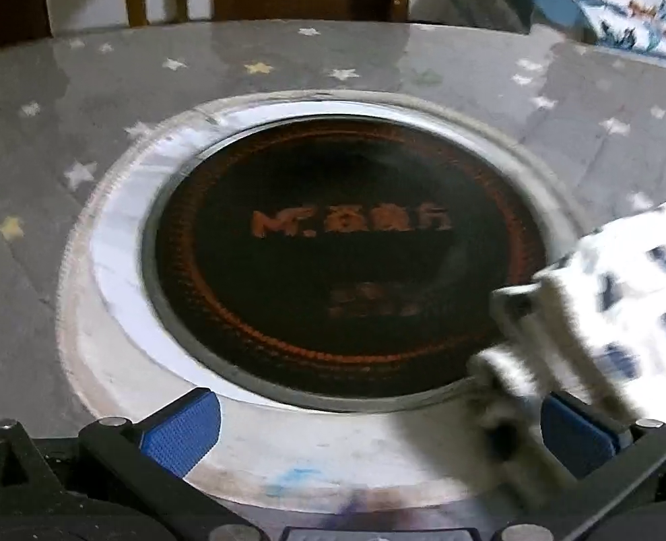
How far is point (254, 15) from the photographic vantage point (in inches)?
85.96

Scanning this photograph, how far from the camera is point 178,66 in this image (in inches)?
16.37

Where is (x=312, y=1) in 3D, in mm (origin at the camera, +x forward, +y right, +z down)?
(2172, -122, -1296)

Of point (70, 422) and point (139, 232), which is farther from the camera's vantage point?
point (139, 232)

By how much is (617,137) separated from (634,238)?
8.00 inches

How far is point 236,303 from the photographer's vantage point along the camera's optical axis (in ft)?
0.78

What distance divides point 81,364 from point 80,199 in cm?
12.4

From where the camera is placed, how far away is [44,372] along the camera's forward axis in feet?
0.65

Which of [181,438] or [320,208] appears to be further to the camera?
[320,208]

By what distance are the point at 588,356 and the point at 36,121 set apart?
0.42 m

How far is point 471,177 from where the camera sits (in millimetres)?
319

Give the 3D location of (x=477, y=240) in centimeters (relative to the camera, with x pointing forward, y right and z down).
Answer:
(27.6, 8.2, -1.7)

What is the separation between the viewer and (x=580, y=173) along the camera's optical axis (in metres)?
0.33

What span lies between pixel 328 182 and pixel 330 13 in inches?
89.13

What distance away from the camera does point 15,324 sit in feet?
0.71

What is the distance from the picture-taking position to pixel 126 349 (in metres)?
0.21

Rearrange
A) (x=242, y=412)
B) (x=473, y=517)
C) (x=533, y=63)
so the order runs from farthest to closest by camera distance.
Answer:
(x=533, y=63) → (x=242, y=412) → (x=473, y=517)

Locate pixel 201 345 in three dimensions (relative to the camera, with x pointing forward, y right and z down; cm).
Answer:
(21.9, -6.0, 3.4)

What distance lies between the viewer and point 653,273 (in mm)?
208

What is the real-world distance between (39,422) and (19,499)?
0.14m

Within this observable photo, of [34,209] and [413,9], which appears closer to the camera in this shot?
[34,209]

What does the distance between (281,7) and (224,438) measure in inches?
94.63

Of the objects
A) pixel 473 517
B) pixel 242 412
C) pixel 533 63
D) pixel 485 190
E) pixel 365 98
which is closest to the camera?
pixel 473 517
